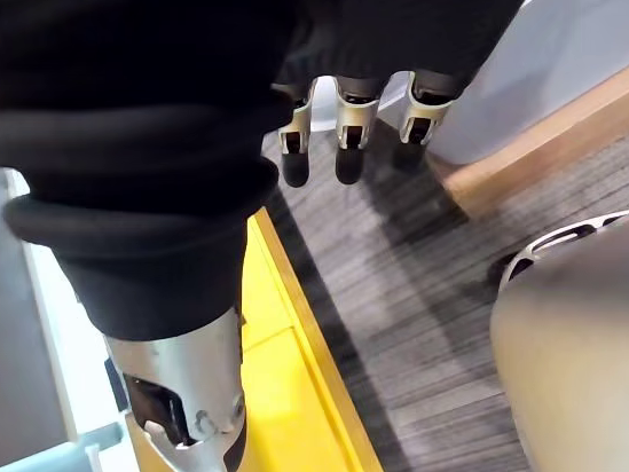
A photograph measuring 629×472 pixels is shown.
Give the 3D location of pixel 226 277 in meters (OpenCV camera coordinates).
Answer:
(-0.016, 0.008, 0.063)

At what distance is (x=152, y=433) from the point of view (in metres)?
0.085

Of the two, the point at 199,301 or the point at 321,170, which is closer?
the point at 199,301

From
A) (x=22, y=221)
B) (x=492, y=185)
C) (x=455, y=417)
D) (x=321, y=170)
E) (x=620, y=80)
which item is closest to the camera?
(x=22, y=221)

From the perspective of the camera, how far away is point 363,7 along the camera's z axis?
0.062 meters

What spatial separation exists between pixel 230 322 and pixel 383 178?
595 millimetres

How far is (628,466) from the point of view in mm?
92

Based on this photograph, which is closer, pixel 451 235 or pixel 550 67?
pixel 550 67

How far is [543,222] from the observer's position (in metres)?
0.519

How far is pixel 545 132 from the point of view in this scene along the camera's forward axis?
379 millimetres

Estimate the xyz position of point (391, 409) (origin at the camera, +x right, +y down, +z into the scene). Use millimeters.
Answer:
(131, 298, 585)

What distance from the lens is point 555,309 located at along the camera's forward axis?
0.129 m

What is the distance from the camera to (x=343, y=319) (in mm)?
641

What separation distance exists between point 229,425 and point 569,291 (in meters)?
0.125

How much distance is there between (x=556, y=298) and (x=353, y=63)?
0.380 feet

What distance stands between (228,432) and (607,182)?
0.592m

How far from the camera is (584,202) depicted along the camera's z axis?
50.0cm

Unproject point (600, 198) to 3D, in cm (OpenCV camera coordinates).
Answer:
(38.6, -4.9, 49.3)

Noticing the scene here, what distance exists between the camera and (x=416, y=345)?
0.578 meters

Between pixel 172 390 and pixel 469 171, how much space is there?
37.8 centimetres

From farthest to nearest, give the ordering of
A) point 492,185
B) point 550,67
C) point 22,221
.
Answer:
point 492,185, point 550,67, point 22,221

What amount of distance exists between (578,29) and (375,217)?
407mm

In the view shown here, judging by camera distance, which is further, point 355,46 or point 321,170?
point 321,170
